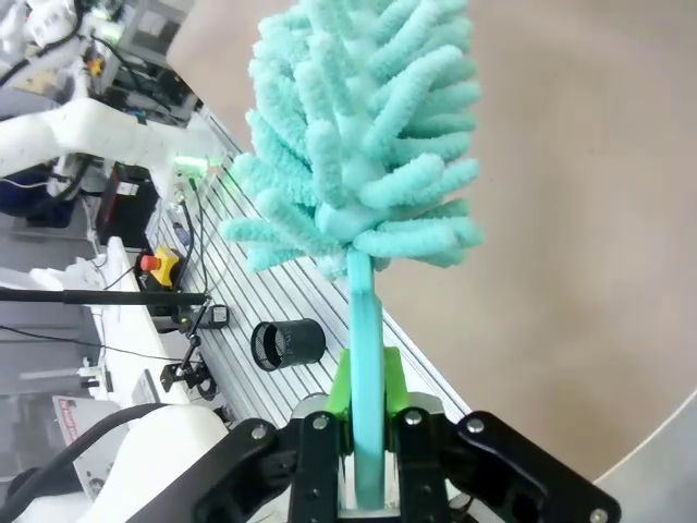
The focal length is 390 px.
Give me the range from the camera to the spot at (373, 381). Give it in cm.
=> 11.0 centimeters
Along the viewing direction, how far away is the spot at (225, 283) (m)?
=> 0.826 meters
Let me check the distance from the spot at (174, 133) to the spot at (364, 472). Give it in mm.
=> 908 millimeters
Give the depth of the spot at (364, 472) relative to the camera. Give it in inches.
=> 4.1 inches
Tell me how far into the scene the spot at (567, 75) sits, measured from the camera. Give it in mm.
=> 309 millimeters
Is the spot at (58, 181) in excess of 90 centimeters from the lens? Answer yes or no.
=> yes
